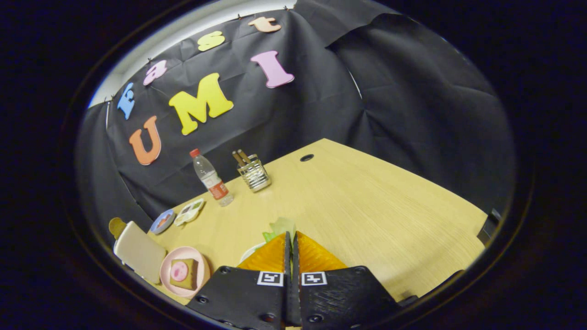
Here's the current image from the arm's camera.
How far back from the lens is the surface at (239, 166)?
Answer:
I'd estimate 44.6 centimeters.
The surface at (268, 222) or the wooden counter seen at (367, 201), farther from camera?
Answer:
The surface at (268, 222) is farther.
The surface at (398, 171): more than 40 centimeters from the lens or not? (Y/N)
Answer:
N.
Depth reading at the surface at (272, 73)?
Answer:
About 66.7 centimeters from the camera.
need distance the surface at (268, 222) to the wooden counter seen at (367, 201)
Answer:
It's about 22.3 centimeters.
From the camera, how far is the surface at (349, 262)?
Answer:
Looks like 15.7 centimeters.
